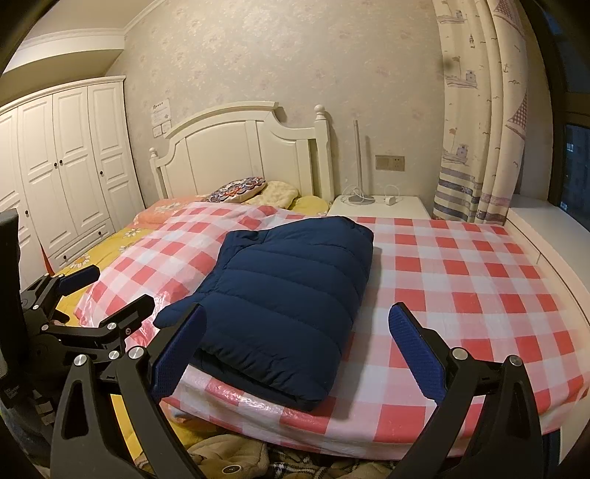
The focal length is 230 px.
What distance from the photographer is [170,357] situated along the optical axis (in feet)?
0.232

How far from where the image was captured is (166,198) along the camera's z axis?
180.6cm

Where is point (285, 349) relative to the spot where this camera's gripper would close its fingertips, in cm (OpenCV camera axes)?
(-1.3, 8.3, 10.6)

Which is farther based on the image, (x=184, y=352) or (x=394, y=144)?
(x=394, y=144)

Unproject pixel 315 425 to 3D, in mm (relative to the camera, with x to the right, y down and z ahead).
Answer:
(23, 223, 212)

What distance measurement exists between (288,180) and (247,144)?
1.163 feet

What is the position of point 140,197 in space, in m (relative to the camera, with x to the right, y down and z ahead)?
(-1.628, -0.482, 1.930)

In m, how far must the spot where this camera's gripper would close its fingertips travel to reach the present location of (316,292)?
0.176

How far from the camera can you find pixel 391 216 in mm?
1046

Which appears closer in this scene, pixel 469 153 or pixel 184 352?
pixel 184 352

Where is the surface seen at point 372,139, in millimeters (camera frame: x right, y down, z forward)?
(425, -580, 1121)

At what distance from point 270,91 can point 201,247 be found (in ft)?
3.613

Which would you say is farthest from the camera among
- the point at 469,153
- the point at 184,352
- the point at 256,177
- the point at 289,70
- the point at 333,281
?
the point at 256,177

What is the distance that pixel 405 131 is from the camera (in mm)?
1033

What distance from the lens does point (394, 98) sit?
3.148ft

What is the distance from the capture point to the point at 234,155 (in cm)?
140.0

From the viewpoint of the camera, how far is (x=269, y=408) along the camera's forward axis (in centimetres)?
23.8

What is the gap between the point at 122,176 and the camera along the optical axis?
1691 mm

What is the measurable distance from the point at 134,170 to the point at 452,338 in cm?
260.7

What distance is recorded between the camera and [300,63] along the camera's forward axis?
1.008m

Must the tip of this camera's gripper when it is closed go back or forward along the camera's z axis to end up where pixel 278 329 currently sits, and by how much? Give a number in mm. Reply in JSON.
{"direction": "forward", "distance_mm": 125}

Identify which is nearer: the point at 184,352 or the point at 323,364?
the point at 184,352

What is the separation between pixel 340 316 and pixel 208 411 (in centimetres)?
26.3

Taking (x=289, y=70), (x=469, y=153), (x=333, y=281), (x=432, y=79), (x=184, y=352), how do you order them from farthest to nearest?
1. (x=289, y=70)
2. (x=432, y=79)
3. (x=469, y=153)
4. (x=333, y=281)
5. (x=184, y=352)

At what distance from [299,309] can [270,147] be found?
1.229 m

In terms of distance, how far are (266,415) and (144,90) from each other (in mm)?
2375

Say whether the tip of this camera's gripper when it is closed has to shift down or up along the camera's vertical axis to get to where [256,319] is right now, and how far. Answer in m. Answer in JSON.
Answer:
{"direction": "down", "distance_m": 0.057}
